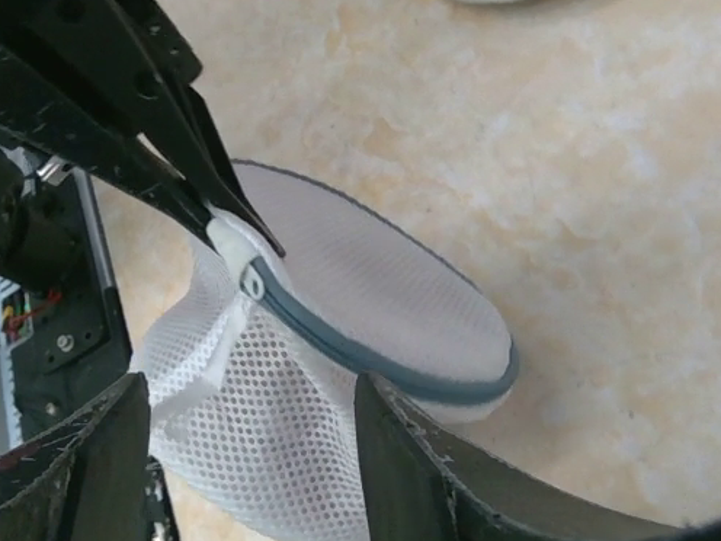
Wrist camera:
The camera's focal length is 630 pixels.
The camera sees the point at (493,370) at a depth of 25 centimeters.
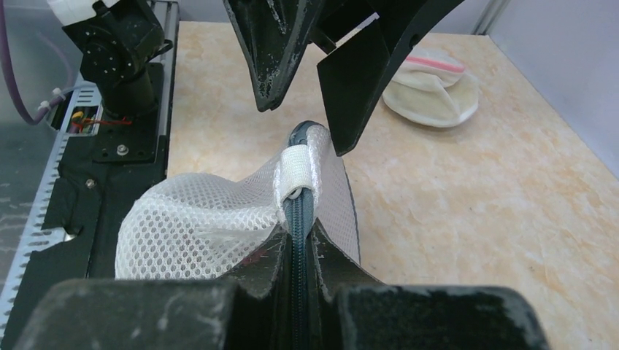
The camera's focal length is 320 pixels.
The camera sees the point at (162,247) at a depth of 15 centimeters.
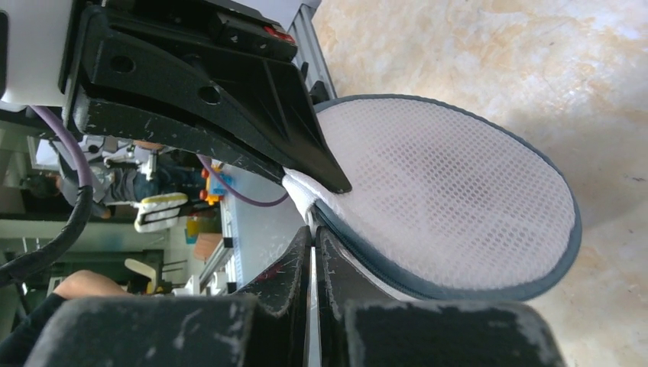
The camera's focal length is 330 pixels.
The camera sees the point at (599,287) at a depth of 22 centimeters.
